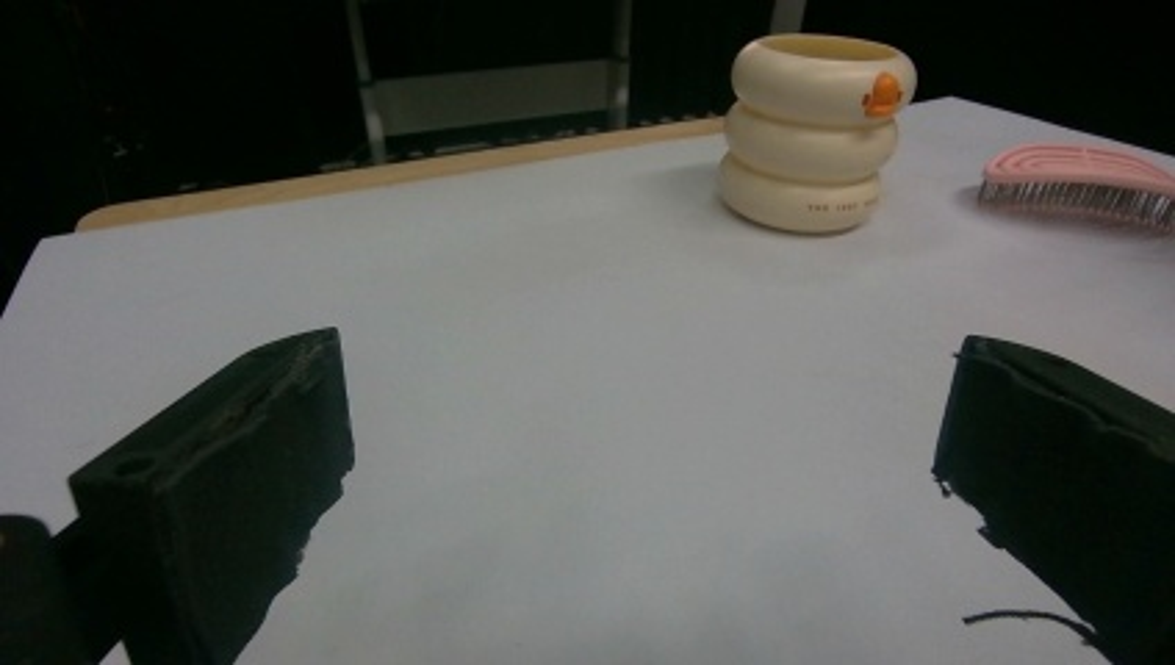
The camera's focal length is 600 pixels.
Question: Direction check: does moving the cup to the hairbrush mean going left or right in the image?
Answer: right

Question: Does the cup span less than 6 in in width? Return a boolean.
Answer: true

